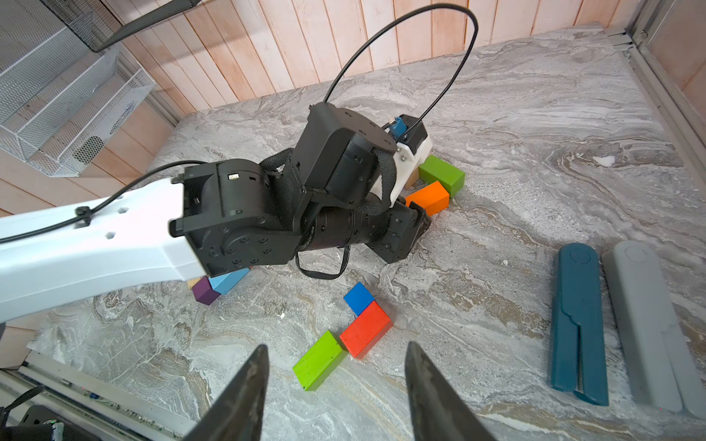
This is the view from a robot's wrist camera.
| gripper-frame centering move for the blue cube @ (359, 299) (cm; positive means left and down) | [-2.4, 14.0] |
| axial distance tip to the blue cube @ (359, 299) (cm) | 17.6 |
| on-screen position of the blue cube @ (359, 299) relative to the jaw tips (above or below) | above |
